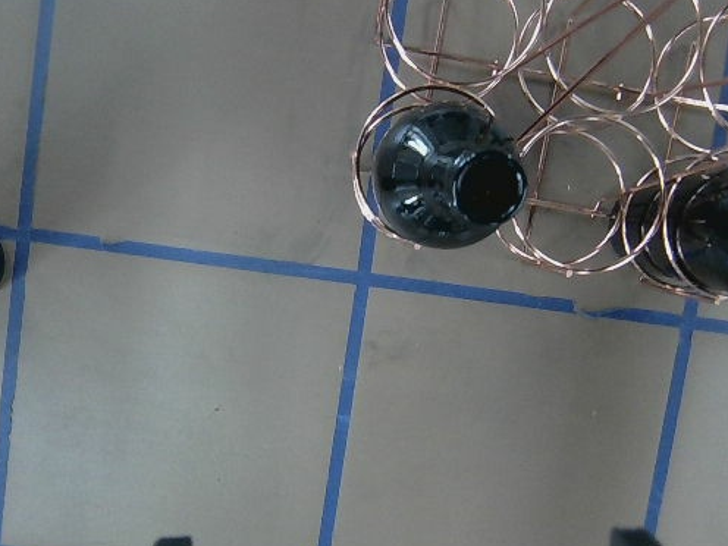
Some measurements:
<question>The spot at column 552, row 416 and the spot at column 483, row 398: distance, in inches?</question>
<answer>2.1 in</answer>
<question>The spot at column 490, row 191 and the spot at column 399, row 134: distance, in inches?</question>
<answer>3.9 in</answer>
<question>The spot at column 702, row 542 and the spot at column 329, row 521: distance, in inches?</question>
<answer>11.0 in</answer>
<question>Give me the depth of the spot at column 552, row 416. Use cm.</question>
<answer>50.0 cm</answer>
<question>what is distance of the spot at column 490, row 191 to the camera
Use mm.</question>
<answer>235 mm</answer>
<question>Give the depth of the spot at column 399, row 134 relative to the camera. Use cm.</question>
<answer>32.3 cm</answer>
